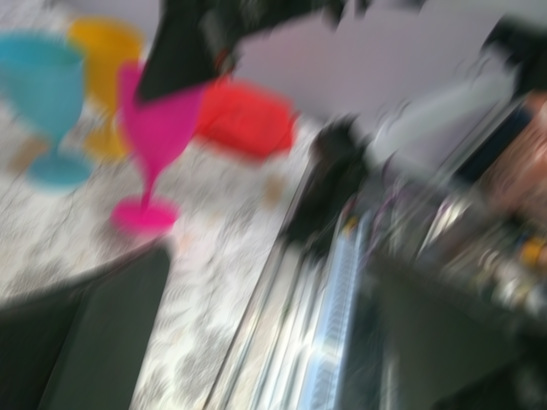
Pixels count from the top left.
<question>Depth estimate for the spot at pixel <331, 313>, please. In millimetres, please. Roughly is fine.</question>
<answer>The camera sees the spot at pixel <331, 313> at a depth of 437 mm.</answer>
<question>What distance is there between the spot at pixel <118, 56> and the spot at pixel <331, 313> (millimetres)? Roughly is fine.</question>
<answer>In the real scene, the spot at pixel <118, 56> and the spot at pixel <331, 313> are separated by 409 mm, point to point.</answer>
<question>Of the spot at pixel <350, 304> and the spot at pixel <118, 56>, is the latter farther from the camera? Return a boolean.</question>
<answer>False</answer>
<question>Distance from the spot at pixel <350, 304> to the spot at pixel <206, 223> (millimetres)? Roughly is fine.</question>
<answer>Going straight from the spot at pixel <206, 223> to the spot at pixel <350, 304> covers 230 mm.</answer>
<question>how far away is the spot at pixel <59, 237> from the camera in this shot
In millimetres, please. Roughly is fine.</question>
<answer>The z-distance from the camera to the spot at pixel <59, 237> is 390 mm.</answer>
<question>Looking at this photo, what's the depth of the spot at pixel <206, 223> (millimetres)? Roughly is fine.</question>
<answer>The distance from the camera to the spot at pixel <206, 223> is 471 mm.</answer>
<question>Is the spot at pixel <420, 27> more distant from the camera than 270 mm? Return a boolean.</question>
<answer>True</answer>
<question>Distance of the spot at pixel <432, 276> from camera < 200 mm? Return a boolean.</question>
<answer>True</answer>
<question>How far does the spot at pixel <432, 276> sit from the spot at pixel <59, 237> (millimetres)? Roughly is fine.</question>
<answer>The estimated distance from the spot at pixel <432, 276> to the spot at pixel <59, 237> is 419 mm.</answer>
